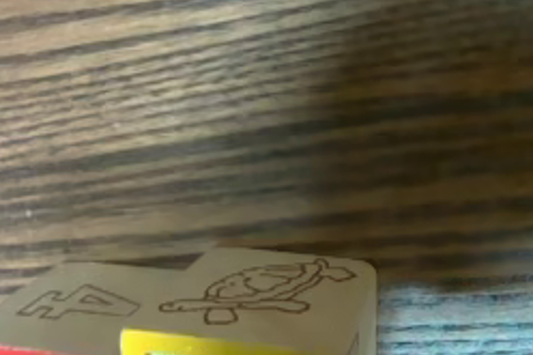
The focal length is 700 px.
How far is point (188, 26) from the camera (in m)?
0.112
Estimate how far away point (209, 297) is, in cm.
10.2
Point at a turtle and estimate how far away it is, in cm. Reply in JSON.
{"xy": [263, 287], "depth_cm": 10.6}
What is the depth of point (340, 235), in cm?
11.7
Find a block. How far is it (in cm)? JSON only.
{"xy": [243, 351], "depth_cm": 8.9}
